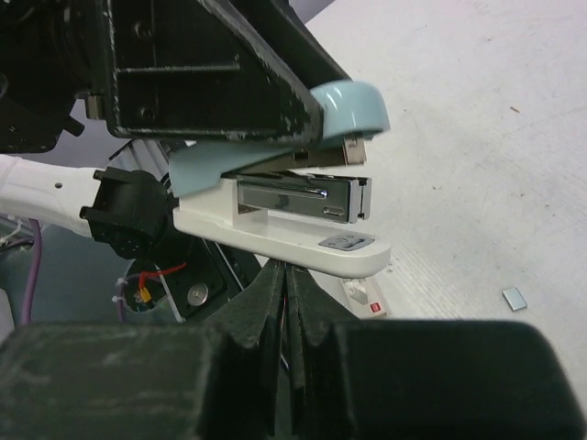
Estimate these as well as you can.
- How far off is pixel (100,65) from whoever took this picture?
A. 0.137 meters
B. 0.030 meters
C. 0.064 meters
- A
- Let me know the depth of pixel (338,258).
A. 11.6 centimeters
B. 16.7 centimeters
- A
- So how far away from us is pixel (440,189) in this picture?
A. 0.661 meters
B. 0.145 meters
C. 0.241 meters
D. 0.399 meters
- D
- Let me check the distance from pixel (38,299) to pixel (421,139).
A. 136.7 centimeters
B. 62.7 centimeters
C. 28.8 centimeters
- B
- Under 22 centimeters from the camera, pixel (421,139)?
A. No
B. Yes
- A
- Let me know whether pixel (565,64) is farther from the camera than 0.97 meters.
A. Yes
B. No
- B
